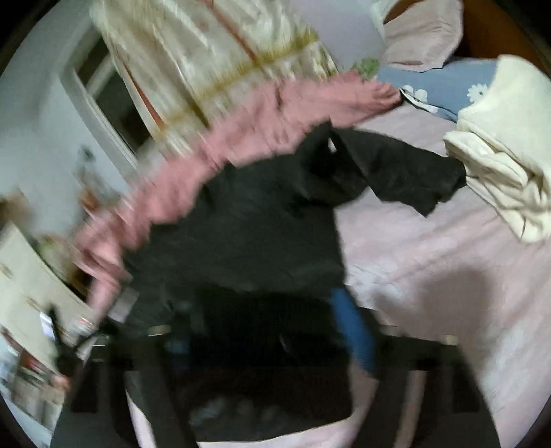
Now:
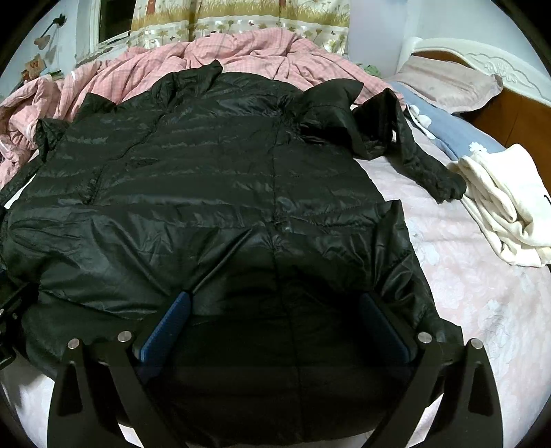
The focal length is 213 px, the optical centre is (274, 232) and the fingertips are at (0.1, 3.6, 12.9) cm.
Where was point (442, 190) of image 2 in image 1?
[422, 202]
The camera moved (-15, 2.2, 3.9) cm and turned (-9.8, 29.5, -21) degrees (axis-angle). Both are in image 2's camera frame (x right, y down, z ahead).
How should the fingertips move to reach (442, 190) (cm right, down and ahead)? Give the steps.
Match in image 1: (422, 202)
Lens distortion: too large to triangulate
Depth: about 20.2 cm
Right of the camera: about 21.2 cm
Down from the camera: about -5.3 cm
Offset = (right, down, depth) - fingertips = (21.2, -5.3, 20.2) - (0.1, 3.6, 12.9) = (21.1, -8.9, 7.3) cm
Between the fingers? no
